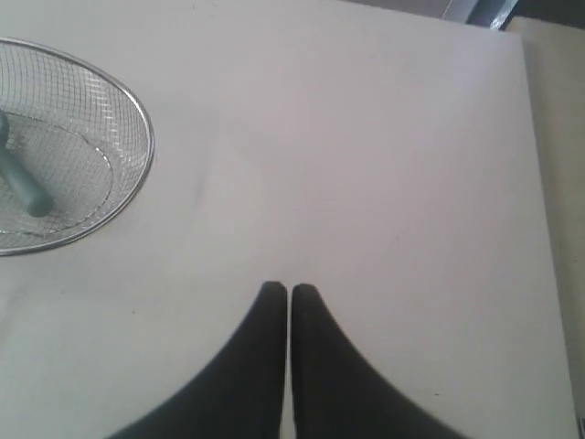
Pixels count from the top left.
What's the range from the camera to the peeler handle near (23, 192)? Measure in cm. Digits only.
43.7
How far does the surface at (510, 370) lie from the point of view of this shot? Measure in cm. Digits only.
41.9
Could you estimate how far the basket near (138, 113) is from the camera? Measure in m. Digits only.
0.442
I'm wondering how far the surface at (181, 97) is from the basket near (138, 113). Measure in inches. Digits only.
4.1
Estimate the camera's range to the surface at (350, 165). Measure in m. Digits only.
0.513
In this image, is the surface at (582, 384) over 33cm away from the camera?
Yes
